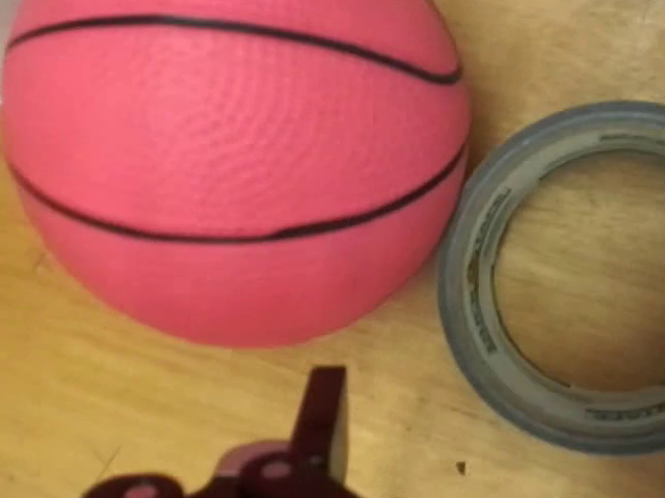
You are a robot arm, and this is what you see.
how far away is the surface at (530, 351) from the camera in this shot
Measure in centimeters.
Around 24.1 centimeters.

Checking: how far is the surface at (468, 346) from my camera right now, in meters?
0.226 meters, roughly.

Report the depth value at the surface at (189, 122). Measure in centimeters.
I'd say 16.2 centimeters.

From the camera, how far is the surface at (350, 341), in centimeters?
Estimated at 26.5 centimeters.

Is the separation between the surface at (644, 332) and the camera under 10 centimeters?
no

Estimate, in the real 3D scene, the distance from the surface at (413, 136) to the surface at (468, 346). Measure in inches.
Roughly 3.0 inches.

